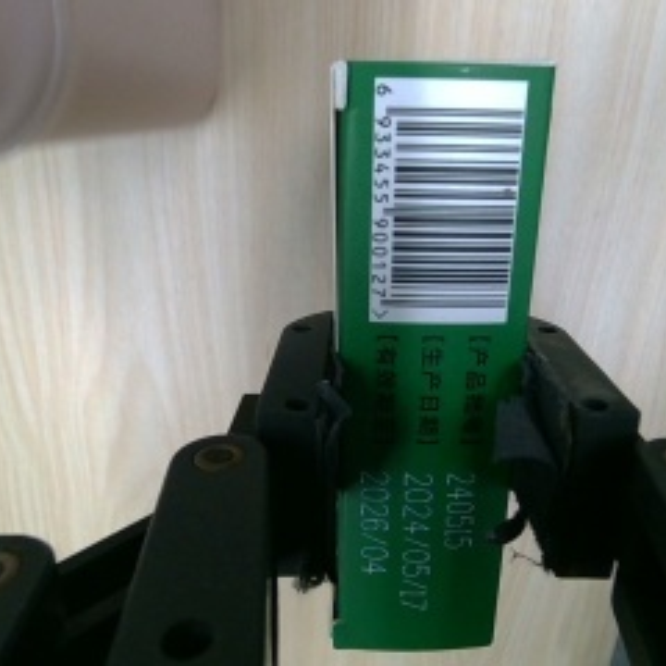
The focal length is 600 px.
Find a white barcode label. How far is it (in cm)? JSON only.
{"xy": [450, 120], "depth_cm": 8.1}
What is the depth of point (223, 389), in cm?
26.9
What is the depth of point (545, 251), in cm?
23.9
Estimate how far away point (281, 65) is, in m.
0.221
